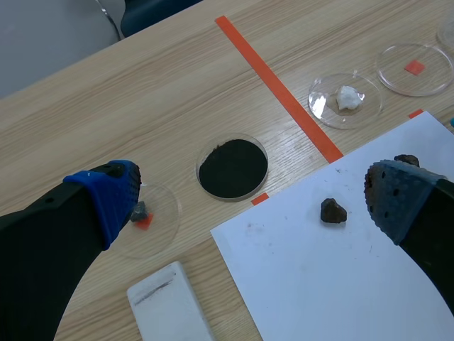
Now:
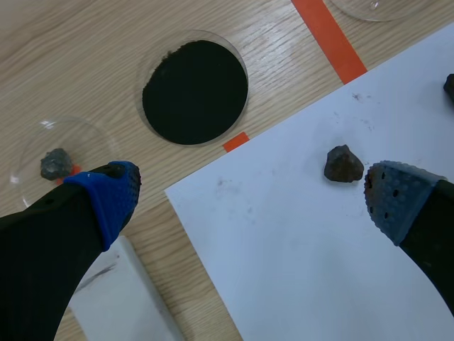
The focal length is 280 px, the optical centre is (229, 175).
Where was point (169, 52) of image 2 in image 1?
[217, 145]
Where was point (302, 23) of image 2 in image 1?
[300, 130]
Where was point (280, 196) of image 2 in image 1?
[291, 234]
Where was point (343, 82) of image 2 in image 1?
[329, 162]
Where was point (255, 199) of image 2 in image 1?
[273, 237]
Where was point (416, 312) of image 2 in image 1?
[403, 324]
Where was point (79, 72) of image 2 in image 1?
[159, 156]
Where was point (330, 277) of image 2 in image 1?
[332, 294]
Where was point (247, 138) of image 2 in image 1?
[268, 196]
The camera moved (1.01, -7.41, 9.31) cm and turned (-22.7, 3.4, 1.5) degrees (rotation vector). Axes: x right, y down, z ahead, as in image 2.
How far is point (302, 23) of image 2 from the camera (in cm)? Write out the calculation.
Same point in image 1: (300, 130)
Lens distortion: small
With the camera's turn undone = (300, 130) rotated by (22.7, -3.4, -1.5) degrees = (289, 1)
Shift in y = 1 - 23 = -22 px
Pixels from centre = 1 - 175 = -174 px
Depth = (focal length * move down - pixels from centre * move ahead) / shift = (280 * (-7.41) - (-174) * 9.31) / (-22) = (-2074.8 - (-1619.94)) / (-22) = -454.86 / (-22) = 20.7 cm
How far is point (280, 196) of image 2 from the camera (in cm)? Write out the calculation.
Same point in image 1: (291, 234)
Lens distortion: small
With the camera's turn undone = (291, 234) rotated by (22.7, -3.4, -1.5) degrees = (273, 120)
Shift in y = 120 - 196 = -76 px
Pixels from centre = 120 - 175 = -55 px
Depth = (focal length * move down - pixels from centre * move ahead) / shift = (280 * (-7.41) - (-55) * 9.31) / (-76) = (-2074.8 - (-512.05)) / (-76) = -1562.75 / (-76) = 20.6 cm
